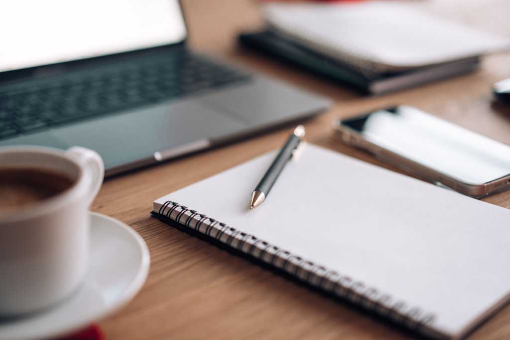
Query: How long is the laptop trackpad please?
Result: 14.5 centimetres.
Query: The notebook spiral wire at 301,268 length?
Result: 17.8 centimetres.
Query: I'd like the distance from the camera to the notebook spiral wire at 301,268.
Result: 49.8 centimetres.
